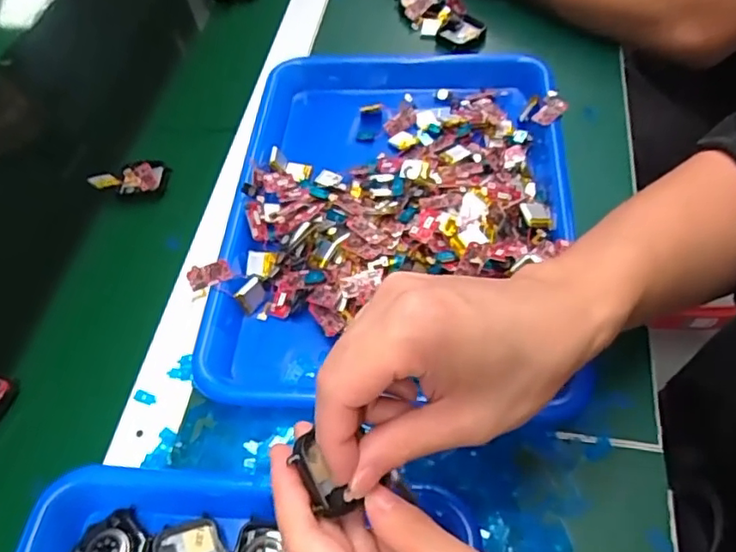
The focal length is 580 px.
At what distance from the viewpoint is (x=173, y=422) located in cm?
38.0

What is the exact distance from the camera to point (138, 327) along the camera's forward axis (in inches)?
17.64

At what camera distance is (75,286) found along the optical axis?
1.457ft

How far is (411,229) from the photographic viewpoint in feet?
1.295

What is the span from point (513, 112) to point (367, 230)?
211 mm

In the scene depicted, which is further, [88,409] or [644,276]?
[88,409]

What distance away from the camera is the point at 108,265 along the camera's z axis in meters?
0.454

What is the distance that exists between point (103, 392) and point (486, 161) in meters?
0.332

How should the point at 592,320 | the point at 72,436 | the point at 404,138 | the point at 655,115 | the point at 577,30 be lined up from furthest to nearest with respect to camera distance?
the point at 655,115, the point at 577,30, the point at 404,138, the point at 72,436, the point at 592,320

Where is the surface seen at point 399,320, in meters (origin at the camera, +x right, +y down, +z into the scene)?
(0.012, 0.017, 0.221)

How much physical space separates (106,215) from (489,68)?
351mm

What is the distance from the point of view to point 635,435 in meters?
0.355

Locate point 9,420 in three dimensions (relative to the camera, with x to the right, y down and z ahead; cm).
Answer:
(-24.2, 9.7, 39.3)

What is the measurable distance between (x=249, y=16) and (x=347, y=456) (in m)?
0.593

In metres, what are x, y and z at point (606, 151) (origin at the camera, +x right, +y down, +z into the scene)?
(0.259, -0.135, 0.632)

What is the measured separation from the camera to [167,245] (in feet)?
1.531

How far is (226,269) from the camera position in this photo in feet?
1.326

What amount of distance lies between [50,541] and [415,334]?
0.260m

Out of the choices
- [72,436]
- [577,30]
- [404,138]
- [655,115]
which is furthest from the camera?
[655,115]

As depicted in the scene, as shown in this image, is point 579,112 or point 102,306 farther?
point 579,112

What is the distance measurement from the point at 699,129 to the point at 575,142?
0.701 ft

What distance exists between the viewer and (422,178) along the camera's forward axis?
447 mm

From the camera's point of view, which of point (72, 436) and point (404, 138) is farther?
point (404, 138)
